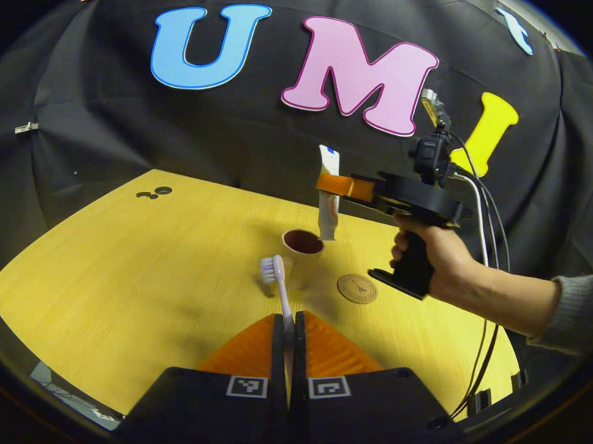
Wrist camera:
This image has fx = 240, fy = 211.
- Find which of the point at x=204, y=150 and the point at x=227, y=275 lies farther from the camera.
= point at x=204, y=150
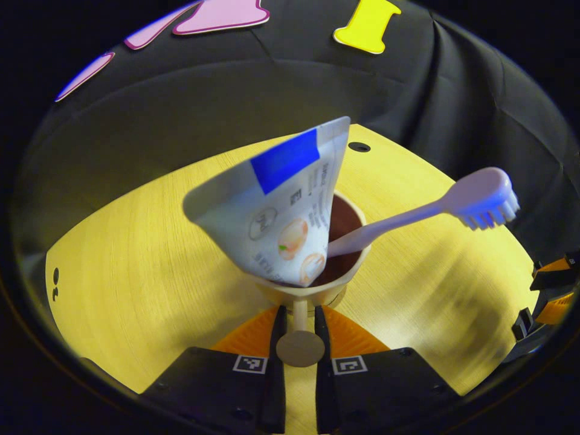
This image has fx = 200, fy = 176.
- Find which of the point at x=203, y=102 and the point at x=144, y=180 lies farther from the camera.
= point at x=144, y=180
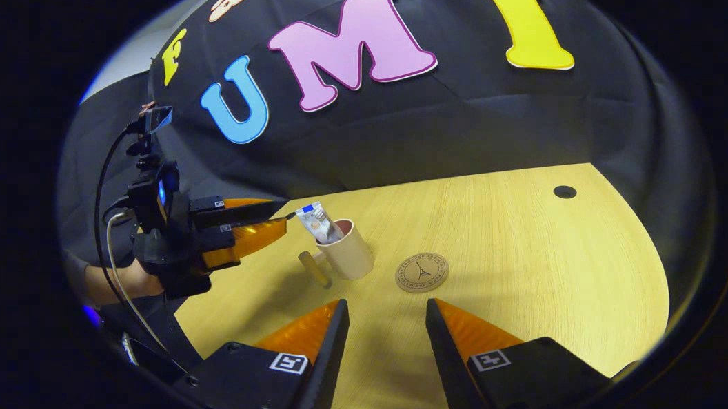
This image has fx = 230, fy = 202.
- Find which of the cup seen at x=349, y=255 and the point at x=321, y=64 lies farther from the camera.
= point at x=321, y=64
